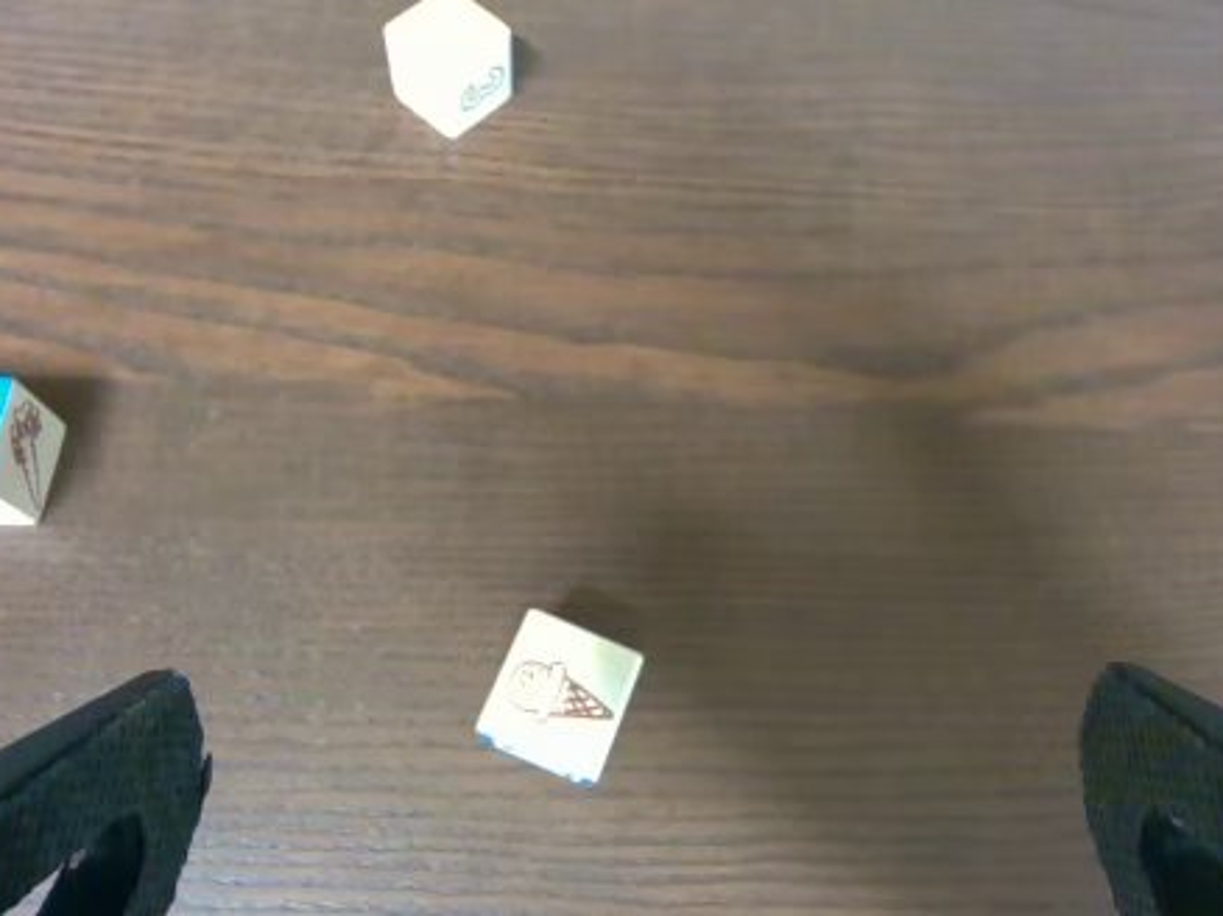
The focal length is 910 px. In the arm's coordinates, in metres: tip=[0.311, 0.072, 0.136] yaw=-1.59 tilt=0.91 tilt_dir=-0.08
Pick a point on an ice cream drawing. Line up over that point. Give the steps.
Ice cream drawing: at (545, 693)
Going straight down, the gripper lands at: (581, 822)
Offset right in the picture ≈ -0.009 m
Offset up in the picture ≈ 0.025 m
Picture right, in the arm's axes = (cos(yaw), sin(yaw)) = (cos(-1.59), sin(-1.59)) = (-0.019, -1.000)
Picture up, in the arm's axes = (-sin(yaw), cos(yaw)) = (1.000, -0.019)
Move = offset right * picture right + offset up * picture up = -0.009 * (-0.019, -1.000) + 0.025 * (1.000, -0.019) = (0.025, 0.009) m
Target = tip + move = (0.311, 0.072) + (0.025, 0.009) = (0.336, 0.081) m
Length of the move = sqrt(0.025^2 + 0.009^2) = 0.027 m
Lined up already (within 0.02 m)? 0.027 >= 0.02, so no
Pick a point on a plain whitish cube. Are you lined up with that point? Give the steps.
Plain whitish cube: at (448, 40)
Going straight down, the gripper lands at: (581, 822)
Offset right in the picture ≈ -0.050 m
Offset up in the picture ≈ 0.225 m
Picture right, in the arm's axes = (cos(yaw), sin(yaw)) = (cos(-1.59), sin(-1.59)) = (-0.019, -1.000)
Picture up, in the arm's axes = (-sin(yaw), cos(yaw)) = (1.000, -0.019)
Move = offset right * picture right + offset up * picture up = -0.050 * (-0.019, -1.000) + 0.225 * (1.000, -0.019) = (0.226, 0.046) m
Target = tip + move = (0.311, 0.072) + (0.226, 0.046) = (0.537, 0.118) m
Length of the move = sqrt(0.226^2 + 0.046^2) = 0.231 m
Lined up (within 0.02 m)? 0.231 >= 0.02, so no
